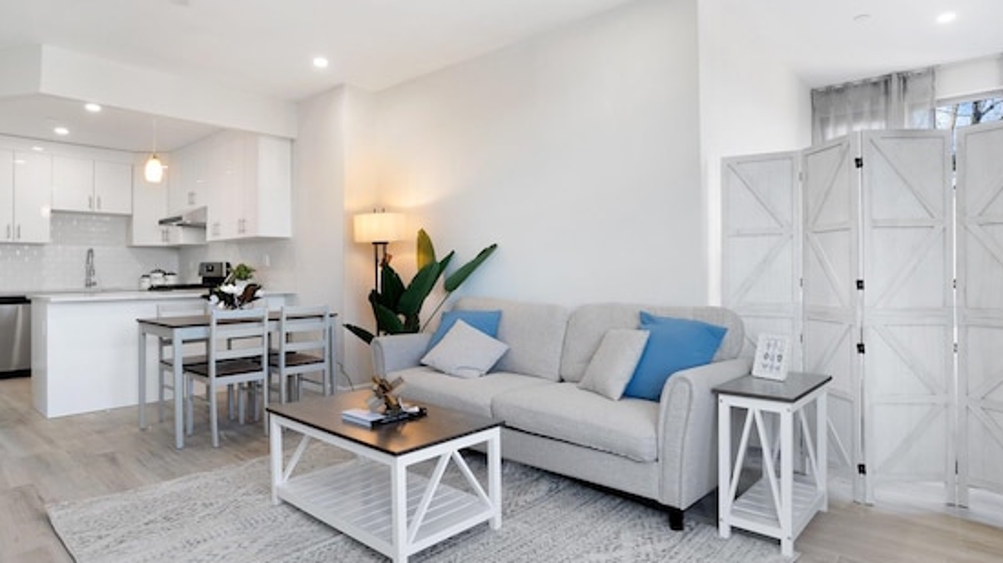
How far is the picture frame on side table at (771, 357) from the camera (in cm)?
266.4
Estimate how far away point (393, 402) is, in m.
2.507
